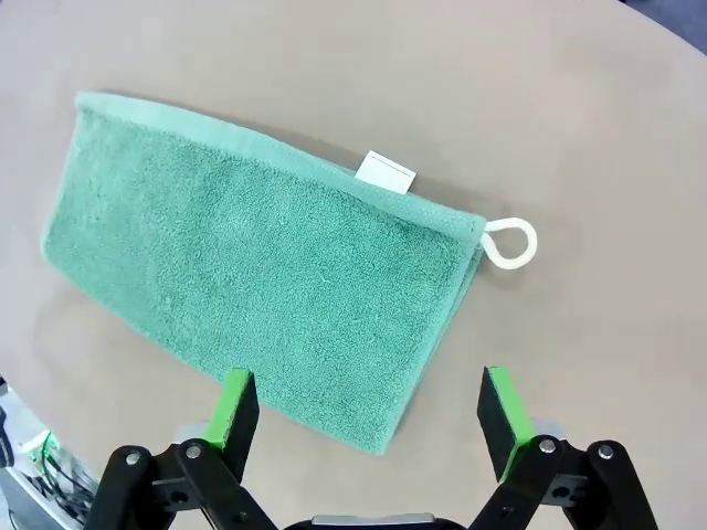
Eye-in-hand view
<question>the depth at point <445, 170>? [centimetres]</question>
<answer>approx. 22.6 centimetres</answer>
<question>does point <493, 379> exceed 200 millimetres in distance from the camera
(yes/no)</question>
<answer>no</answer>
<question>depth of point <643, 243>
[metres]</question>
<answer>approx. 0.201 metres</answer>
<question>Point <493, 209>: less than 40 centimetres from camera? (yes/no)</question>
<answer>yes</answer>
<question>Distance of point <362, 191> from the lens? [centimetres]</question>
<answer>approx. 21.9 centimetres</answer>
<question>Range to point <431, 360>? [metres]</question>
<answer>approx. 0.243 metres</answer>
